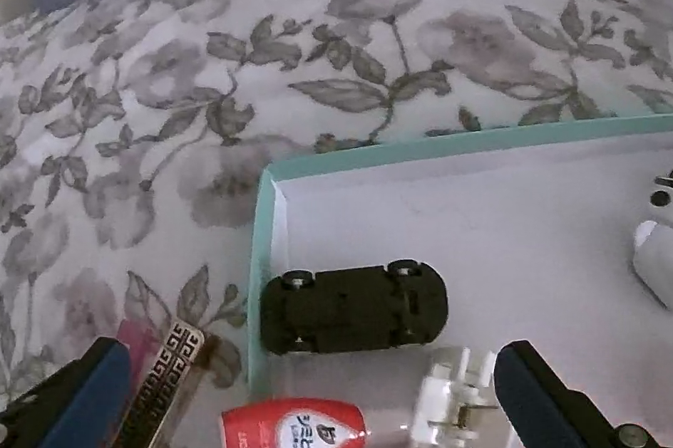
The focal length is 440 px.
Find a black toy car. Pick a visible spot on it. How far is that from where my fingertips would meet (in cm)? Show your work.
Where the fingertips would meet: at (312, 333), depth ≈ 12.9 cm
Black toy car: at (350, 308), depth ≈ 17.0 cm
Ahead = object depth - fingertip depth = 17.0 - 12.9 = 4.1 cm
Right of the fingertips ≈ 1.5 cm
Down from the fingertips ≈ 0.1 cm
Straight-line distance = √(ahead² + right² + down²) = √(4.1² + 1.5² + 0.1²) = 4.4 cm
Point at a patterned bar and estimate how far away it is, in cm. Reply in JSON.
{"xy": [166, 395], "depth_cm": 18.3}
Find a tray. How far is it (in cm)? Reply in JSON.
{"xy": [261, 280], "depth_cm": 18.5}
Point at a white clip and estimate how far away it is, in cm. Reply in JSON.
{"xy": [458, 412], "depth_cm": 12.8}
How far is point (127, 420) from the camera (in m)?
0.181
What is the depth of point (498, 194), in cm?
20.0
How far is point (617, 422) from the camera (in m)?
0.141
